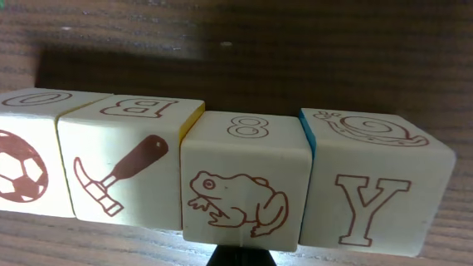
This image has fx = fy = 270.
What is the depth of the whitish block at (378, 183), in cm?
5.9
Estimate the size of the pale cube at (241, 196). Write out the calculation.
Physical size ≈ 3.8 cm
Edge pixels: (237, 245), (250, 114)
Size in pixels = sqrt((250 - 237)^2 + (245 - 114)^2) = 132 px
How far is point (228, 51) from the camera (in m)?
0.082
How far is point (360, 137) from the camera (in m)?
0.062
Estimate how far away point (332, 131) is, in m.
0.065
